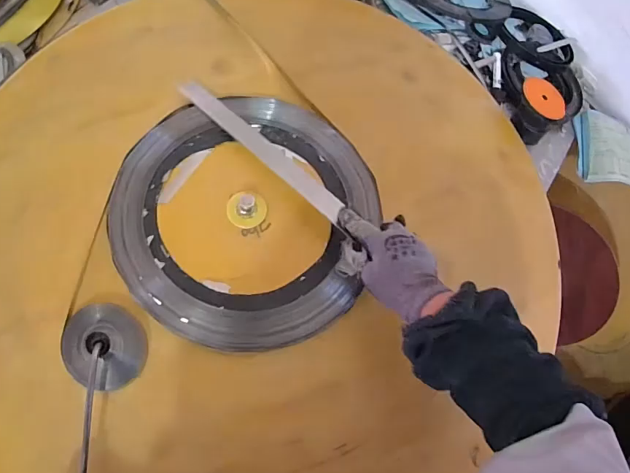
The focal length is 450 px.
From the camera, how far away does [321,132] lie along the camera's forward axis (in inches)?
24.45

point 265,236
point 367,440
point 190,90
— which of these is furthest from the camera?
point 190,90

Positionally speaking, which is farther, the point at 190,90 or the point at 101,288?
the point at 190,90

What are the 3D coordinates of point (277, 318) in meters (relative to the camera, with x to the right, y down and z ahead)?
(-0.044, 0.097, 0.530)

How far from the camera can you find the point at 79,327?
46.9 cm

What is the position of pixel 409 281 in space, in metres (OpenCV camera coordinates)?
(0.098, 0.045, 0.454)

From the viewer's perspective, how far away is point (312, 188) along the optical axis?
1.890ft

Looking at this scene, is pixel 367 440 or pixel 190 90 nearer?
pixel 367 440

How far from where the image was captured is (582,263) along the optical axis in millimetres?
1088

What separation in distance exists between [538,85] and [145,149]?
2.218ft

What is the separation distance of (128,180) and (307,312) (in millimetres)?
291

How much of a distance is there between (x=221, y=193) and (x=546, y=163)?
61.8cm

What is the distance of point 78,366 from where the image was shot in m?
0.465

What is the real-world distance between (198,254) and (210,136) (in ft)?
0.572

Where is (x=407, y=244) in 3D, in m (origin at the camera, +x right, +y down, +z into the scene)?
(0.101, 0.008, 0.481)

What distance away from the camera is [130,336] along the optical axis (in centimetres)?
48.2

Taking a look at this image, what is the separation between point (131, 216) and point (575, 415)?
0.538 m

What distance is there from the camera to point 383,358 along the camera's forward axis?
545 millimetres

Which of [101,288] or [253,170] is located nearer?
[101,288]

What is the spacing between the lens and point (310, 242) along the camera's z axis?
56.5 cm

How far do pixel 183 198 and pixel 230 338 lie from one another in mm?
191

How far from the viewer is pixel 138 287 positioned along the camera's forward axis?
50.7 centimetres

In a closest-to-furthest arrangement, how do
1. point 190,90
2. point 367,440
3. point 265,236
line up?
point 367,440 < point 265,236 < point 190,90
